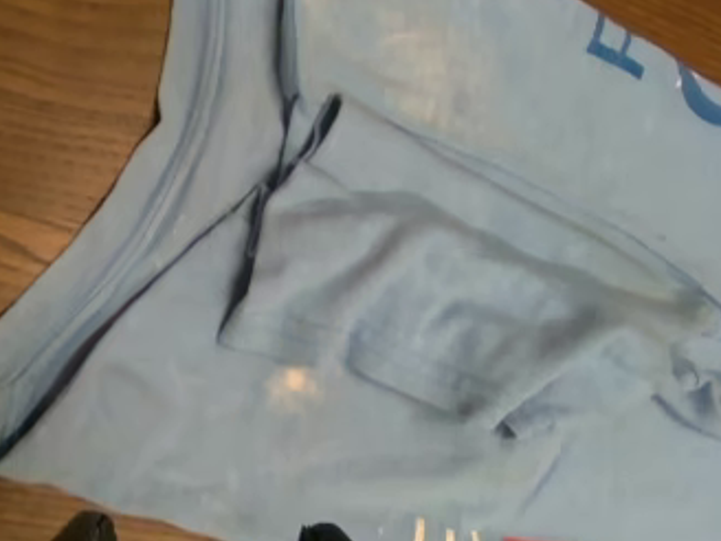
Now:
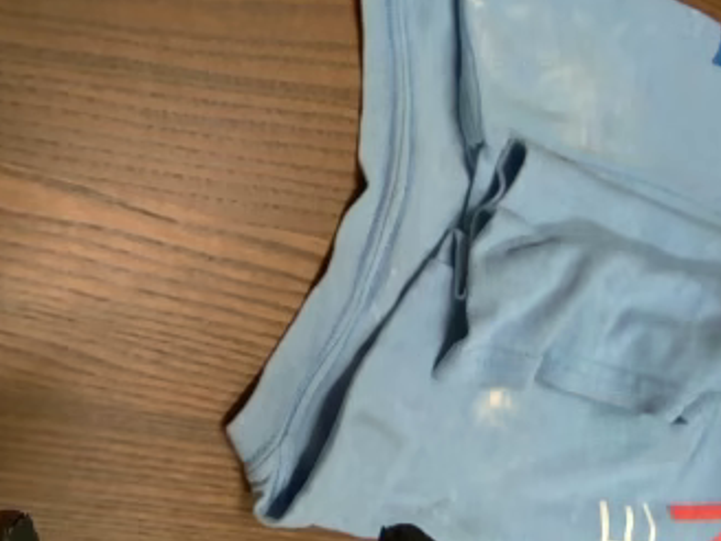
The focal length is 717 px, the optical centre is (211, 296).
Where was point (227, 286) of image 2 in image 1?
hidden
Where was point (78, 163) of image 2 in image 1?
hidden
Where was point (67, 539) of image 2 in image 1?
out of view
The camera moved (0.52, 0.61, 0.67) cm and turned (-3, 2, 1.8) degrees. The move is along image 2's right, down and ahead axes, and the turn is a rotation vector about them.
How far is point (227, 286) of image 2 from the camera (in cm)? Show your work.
Same point in image 1: hidden, so can't triangulate
Estimated depth ≈ 26.1 cm
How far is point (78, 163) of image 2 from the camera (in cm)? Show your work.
Same point in image 1: hidden, so can't triangulate
Estimated depth ≈ 24.2 cm
